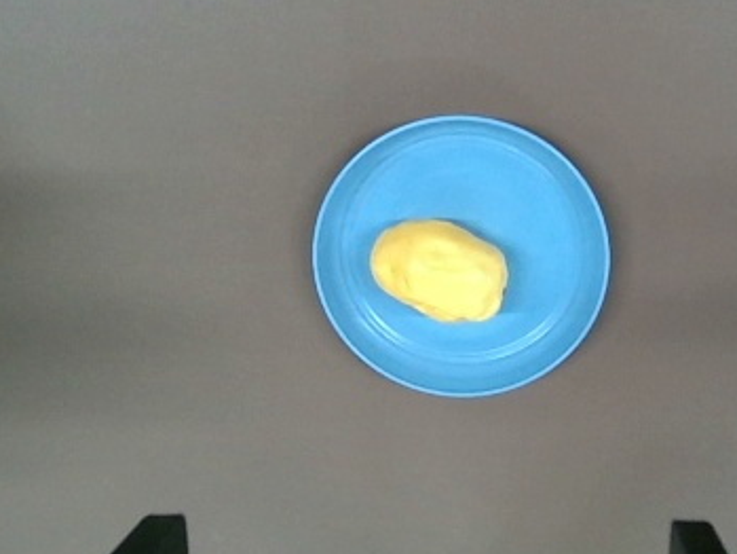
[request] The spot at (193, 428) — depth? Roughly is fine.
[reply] About 64cm from the camera.
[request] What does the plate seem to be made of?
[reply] It looks like it is made of plastic.
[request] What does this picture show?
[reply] A smooth, yellow, potato-like lump sits on a round blue plate on a plain greyish-brown surface, with two dark gripper tips at the bottom edge.
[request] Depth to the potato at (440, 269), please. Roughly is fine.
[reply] Roughly 52cm from the viewpoint.
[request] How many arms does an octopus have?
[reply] Eight
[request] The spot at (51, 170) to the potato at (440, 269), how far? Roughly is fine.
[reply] Roughly 28cm.
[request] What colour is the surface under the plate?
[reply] Greyish brown
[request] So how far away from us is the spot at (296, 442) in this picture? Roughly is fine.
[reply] 63cm, roughly.
